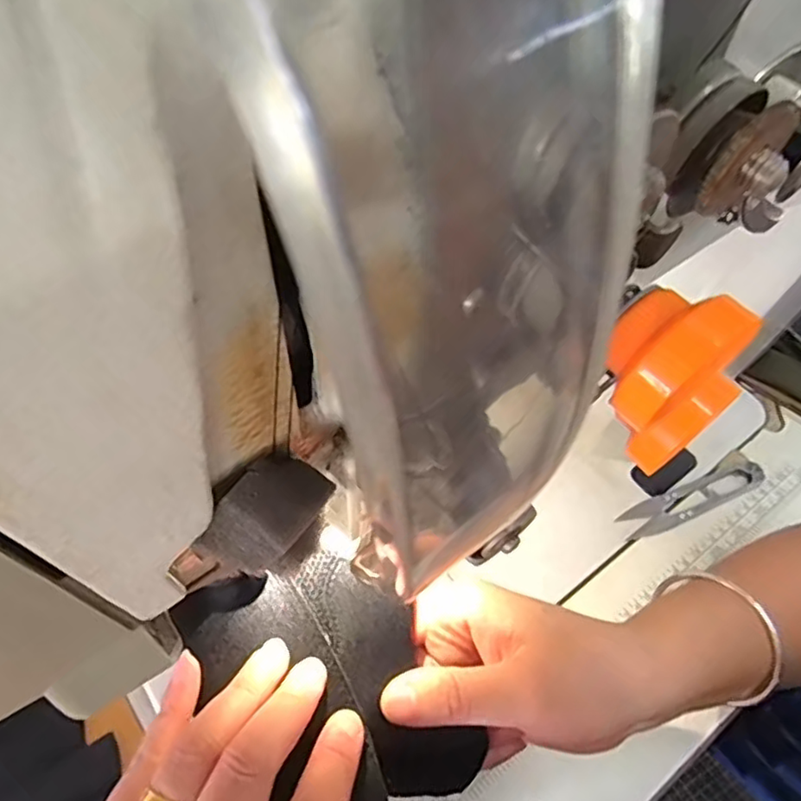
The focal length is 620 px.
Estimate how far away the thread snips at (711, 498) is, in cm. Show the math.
Edges: (628, 538), (762, 468)
Actual size ≈ 11.3 cm
Size in the image = √((762 - 628)² + (538 - 468)²) = 151 px
Distance = focal length · actual size / size in the image = 620 · 11.3 / 151 = 46.4 cm
